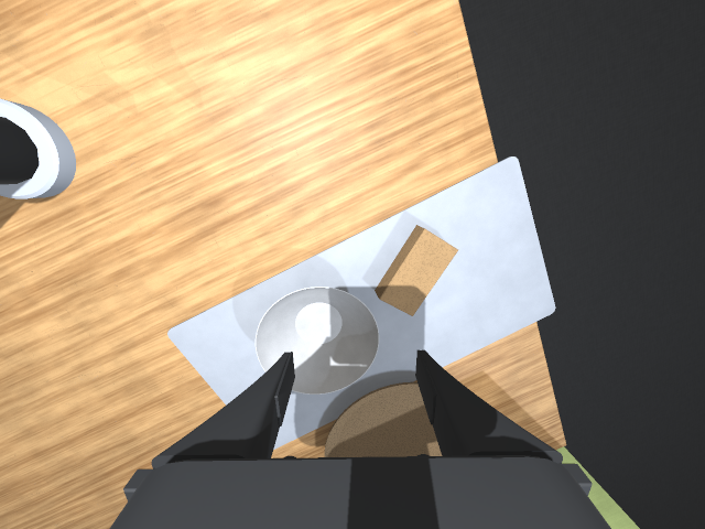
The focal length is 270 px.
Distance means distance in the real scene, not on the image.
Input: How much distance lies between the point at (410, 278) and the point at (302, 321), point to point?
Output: 15.2 cm.
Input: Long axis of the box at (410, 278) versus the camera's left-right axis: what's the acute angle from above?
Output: 59°.
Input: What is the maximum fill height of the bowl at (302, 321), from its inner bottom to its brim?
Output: 4.8 cm.
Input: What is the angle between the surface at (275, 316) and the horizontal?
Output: 51°.
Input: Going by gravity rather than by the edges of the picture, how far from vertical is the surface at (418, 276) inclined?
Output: 90°.
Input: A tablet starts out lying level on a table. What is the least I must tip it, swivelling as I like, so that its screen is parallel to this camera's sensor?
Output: 18°.
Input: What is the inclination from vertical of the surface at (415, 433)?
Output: 90°.
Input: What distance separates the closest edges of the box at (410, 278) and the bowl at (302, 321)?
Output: 2.3 cm.
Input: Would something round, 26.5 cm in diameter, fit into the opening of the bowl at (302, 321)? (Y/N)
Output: N.
